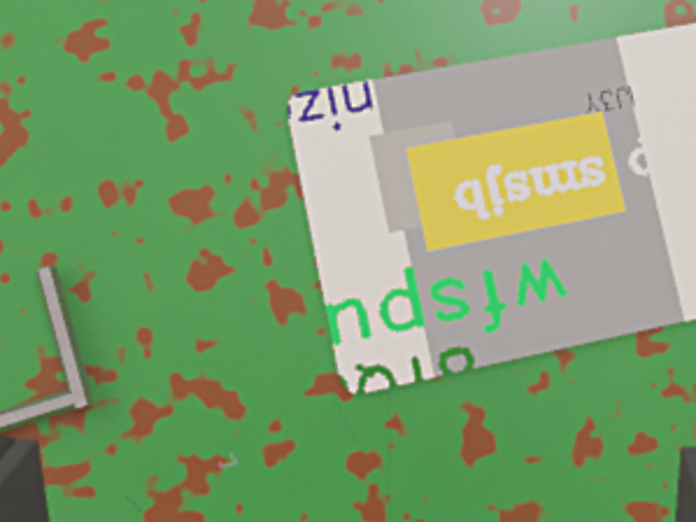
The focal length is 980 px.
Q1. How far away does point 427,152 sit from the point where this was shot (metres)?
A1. approximately 0.175 m

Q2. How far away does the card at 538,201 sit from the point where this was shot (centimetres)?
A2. approximately 17.5 cm

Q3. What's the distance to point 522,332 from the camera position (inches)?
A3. approximately 6.8 in

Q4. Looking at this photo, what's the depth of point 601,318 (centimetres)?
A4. approximately 17.2 cm

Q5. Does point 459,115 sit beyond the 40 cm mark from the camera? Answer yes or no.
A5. no

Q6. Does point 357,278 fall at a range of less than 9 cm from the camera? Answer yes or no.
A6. no

